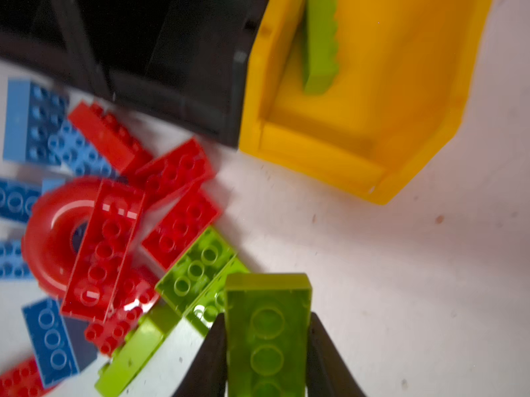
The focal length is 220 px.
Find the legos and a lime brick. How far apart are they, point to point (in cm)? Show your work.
Legos: at (180, 221), depth: about 18.8 cm
Lime brick: at (267, 328), depth: about 9.1 cm
Offset in the image plane: about 7.9 cm
Depth offset = 18.8 - 9.1 = 9.7 cm
Straight-line distance = sqrt(offset in the image plane^2 + depth offset^2) = sqrt(7.9^2 + 9.7^2) = 12.5 cm
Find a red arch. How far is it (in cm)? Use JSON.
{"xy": [42, 241], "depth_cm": 17.0}
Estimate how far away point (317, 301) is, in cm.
20.2
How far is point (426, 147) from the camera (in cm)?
13.9
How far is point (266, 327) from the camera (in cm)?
9.1
